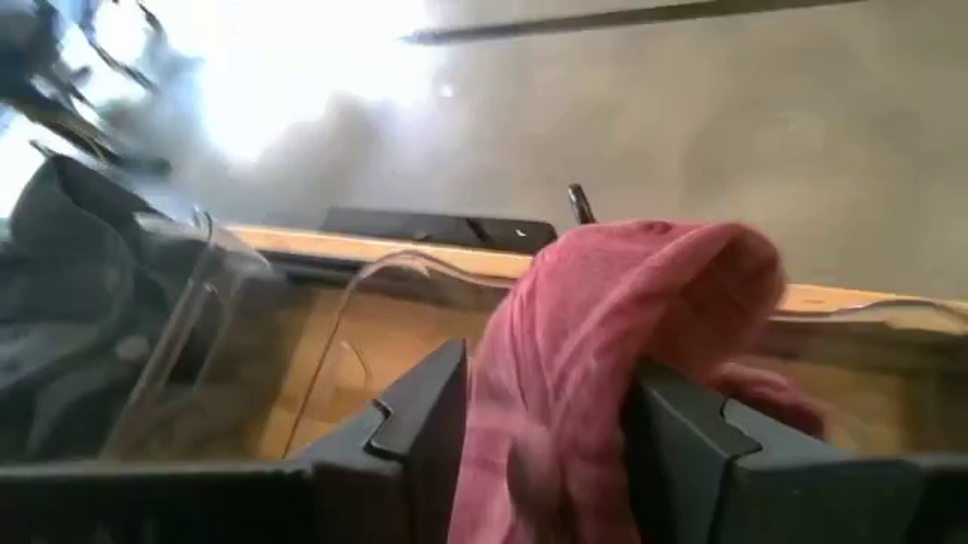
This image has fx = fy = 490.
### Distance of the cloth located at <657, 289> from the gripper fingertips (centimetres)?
about 3.1 cm

